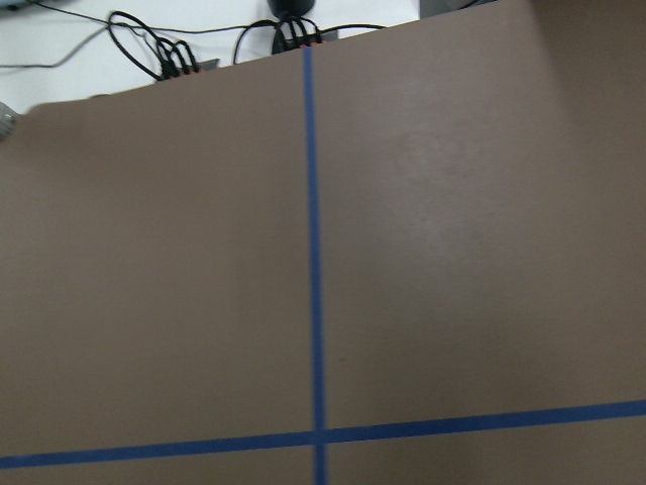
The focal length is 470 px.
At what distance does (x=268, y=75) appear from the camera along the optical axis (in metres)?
0.494

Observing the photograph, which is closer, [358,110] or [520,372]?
[520,372]

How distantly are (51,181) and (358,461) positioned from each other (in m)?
0.416

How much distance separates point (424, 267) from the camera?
0.389 meters

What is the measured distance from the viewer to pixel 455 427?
0.342 m

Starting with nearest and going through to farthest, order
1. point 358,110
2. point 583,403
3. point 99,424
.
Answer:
point 583,403 → point 99,424 → point 358,110

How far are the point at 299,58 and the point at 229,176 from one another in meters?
0.152

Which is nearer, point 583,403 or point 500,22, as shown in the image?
point 583,403

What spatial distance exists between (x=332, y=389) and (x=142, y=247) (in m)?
0.225

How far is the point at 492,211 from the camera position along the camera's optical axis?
0.396m

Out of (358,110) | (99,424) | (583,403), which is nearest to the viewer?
(583,403)

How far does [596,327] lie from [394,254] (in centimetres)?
16.2

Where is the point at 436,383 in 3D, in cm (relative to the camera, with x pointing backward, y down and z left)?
(-35.5, 10.9, -8.6)

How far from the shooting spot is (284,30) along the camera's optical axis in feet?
2.097

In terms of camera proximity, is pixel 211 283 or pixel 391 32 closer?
pixel 211 283

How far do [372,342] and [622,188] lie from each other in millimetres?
242

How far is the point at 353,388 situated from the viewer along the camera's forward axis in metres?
0.364

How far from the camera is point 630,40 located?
431 millimetres

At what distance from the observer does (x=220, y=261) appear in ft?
1.394

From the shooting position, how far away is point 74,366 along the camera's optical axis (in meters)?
0.413

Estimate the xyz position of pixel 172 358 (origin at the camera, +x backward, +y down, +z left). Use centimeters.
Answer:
(-39.9, 10.1, 13.0)

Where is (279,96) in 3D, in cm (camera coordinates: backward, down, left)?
(-48.2, -14.9, 4.6)

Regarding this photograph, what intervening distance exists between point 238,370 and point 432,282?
0.577ft
